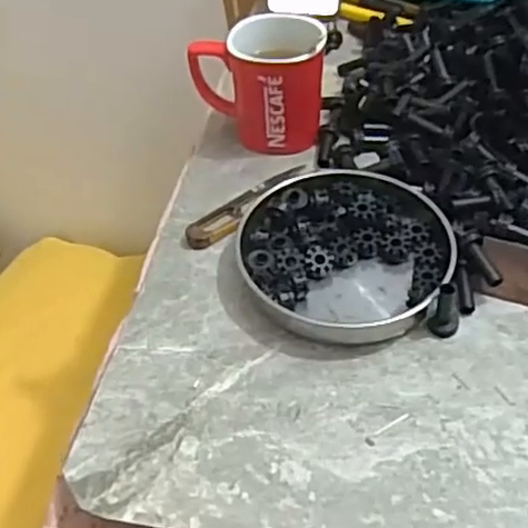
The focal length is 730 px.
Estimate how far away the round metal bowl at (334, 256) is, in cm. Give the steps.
Opposite edges: (236, 254), (457, 254)
Physical size ~ 14.8 cm
Size in the image = 457 - 236 = 221 px
Distance = focal length * physical size / size in the image = 730 * 14.8 / 221 = 48.9 cm
